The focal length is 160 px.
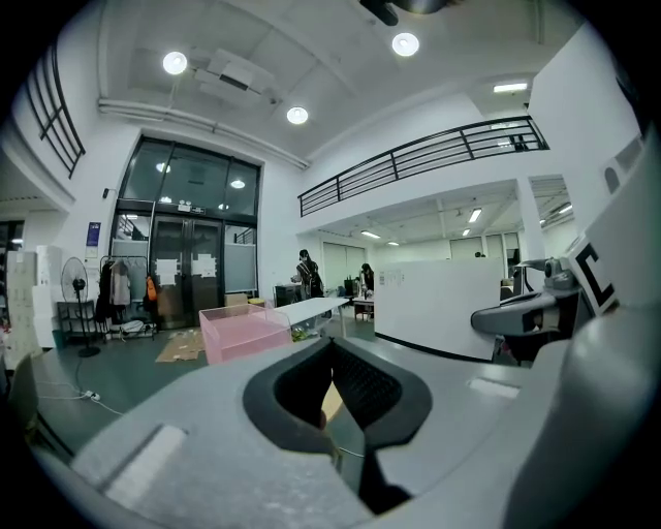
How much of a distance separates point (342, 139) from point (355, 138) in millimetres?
500

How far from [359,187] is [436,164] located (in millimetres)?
1707

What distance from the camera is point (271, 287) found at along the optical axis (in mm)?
3911

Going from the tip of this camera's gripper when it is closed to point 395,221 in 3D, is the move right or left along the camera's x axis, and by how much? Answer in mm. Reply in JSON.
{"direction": "right", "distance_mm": 1704}

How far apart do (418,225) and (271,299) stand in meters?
4.656

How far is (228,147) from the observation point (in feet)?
10.192

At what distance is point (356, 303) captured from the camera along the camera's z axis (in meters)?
3.274

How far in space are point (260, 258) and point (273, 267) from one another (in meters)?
0.402

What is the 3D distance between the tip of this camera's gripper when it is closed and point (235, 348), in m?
0.370

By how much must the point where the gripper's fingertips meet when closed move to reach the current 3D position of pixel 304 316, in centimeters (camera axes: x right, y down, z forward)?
(-20.0, 38.6, 107.6)

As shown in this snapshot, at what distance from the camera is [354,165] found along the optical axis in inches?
135.92

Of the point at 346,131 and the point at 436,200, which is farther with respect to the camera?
the point at 346,131

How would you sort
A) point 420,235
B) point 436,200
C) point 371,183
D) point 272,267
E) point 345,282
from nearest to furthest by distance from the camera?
1. point 436,200
2. point 371,183
3. point 272,267
4. point 420,235
5. point 345,282

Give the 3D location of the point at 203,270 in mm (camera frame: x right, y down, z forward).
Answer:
(-2794, 197, 2948)

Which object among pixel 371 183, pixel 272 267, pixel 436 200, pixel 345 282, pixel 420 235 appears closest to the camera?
pixel 436 200

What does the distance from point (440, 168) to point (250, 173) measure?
472.3 centimetres

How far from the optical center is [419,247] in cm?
620.0

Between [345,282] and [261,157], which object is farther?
[345,282]

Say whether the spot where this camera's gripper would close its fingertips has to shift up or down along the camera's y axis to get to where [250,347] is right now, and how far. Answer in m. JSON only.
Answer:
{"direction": "down", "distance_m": 0.180}

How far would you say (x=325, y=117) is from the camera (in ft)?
10.530

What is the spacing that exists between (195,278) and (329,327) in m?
3.098

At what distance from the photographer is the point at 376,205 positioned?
9.726 feet

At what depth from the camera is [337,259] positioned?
19.845 feet

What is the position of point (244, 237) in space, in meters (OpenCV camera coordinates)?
(-2.211, -0.643, 3.776)

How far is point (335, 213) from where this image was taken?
372.0cm

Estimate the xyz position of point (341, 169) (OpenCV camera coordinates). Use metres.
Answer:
(0.350, -2.464, 3.815)

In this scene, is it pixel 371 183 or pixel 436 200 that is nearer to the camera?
pixel 436 200
